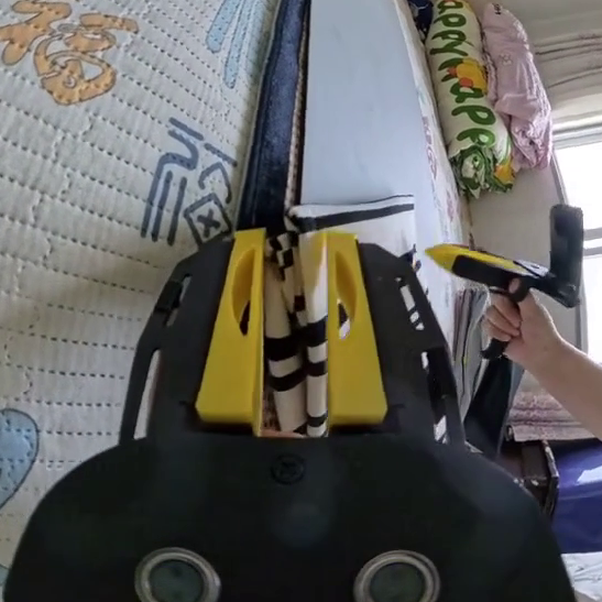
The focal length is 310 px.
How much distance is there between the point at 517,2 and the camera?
900 mm

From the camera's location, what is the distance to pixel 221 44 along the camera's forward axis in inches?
5.08

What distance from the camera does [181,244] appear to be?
0.125 meters

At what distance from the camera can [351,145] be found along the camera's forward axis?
0.763 ft

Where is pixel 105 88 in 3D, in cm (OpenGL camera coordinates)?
(-7.8, 7.7, -8.5)

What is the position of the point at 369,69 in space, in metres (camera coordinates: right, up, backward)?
(0.083, 0.264, -0.286)

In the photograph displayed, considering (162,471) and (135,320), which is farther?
(135,320)

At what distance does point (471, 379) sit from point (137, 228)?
2.357 ft

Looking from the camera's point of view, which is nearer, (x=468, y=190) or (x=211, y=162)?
(x=211, y=162)

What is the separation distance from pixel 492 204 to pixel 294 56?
1396 millimetres

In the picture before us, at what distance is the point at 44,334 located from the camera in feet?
0.274

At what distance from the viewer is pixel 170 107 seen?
10.9cm

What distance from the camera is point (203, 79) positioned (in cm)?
12.1

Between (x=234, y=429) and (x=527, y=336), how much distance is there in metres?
0.369

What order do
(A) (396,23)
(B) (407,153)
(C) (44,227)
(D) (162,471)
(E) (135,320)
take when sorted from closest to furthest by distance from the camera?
(D) (162,471) < (C) (44,227) < (E) (135,320) < (B) (407,153) < (A) (396,23)

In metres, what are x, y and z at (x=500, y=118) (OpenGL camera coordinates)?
(0.722, 0.600, -0.823)

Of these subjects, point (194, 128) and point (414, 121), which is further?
point (414, 121)

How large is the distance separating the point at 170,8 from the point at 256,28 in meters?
0.078

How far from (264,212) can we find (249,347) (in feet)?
0.316

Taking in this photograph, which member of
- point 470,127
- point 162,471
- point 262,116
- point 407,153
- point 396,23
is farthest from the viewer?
point 470,127

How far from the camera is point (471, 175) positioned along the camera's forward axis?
1.046 meters

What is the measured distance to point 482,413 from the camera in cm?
60.3

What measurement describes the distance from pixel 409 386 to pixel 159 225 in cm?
10.7
